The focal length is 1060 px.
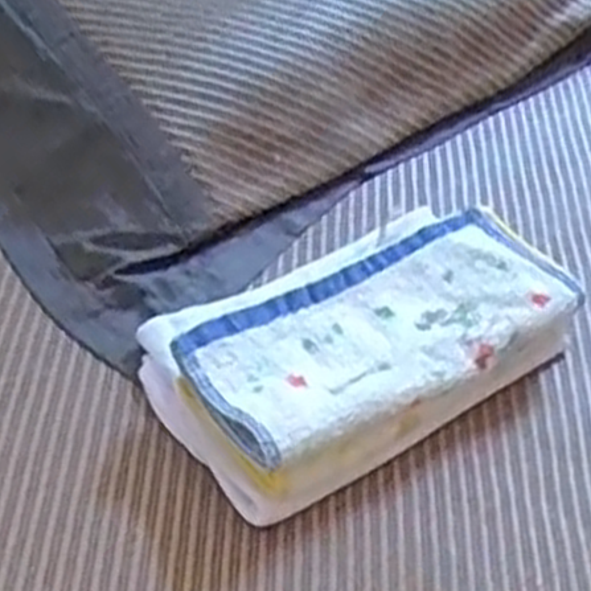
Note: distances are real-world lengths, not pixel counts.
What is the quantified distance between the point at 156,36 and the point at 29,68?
9.5cm

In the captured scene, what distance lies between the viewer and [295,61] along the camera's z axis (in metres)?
0.791

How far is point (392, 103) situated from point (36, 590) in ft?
1.554

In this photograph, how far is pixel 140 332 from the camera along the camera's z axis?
2.181 ft

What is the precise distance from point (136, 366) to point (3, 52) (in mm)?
278

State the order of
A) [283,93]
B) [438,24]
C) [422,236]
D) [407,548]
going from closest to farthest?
[407,548]
[422,236]
[283,93]
[438,24]

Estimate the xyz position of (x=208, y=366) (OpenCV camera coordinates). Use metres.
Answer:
(-0.049, 0.040, 0.595)

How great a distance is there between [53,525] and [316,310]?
200 millimetres

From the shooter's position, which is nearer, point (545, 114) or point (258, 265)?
point (258, 265)

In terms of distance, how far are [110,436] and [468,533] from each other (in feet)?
0.708

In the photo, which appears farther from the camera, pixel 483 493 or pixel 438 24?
pixel 438 24

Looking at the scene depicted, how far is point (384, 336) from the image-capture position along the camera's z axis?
0.642 metres

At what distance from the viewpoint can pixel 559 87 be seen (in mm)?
931

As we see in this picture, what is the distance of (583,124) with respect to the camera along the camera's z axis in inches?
35.84

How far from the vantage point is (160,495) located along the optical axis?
599 mm

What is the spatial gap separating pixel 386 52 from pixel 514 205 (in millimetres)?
158

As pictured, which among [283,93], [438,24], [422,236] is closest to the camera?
[422,236]

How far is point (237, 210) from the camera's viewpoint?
74.3cm

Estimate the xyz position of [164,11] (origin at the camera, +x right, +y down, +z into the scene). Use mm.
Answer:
(-96, -209, 780)

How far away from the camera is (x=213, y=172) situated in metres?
0.734

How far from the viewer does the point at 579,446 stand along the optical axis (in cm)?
65.3

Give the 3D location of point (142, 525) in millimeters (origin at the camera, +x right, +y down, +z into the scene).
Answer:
(-85, 128, 584)

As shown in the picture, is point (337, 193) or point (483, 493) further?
point (337, 193)
